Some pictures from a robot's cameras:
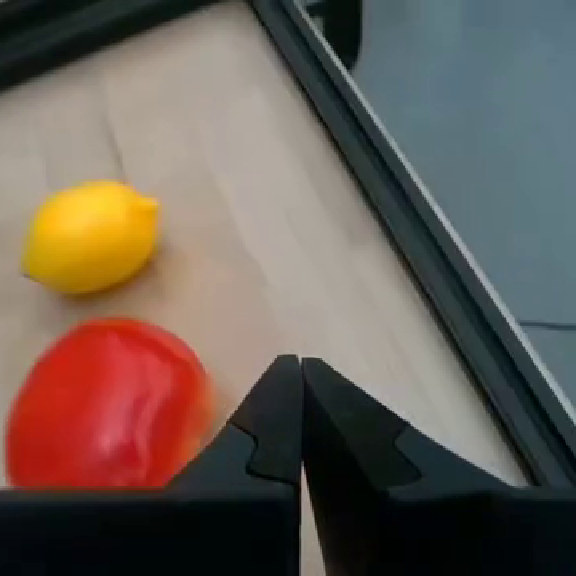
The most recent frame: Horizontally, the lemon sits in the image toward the left.
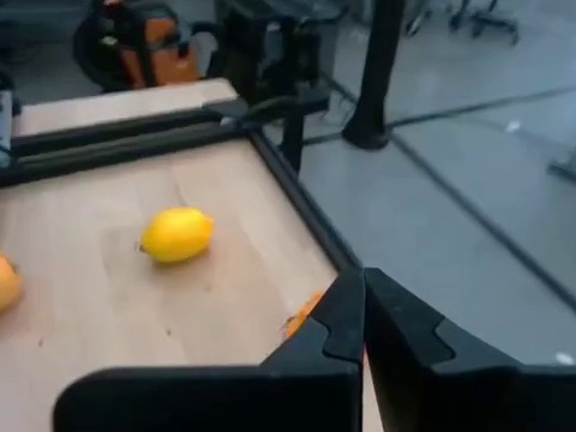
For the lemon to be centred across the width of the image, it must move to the right.
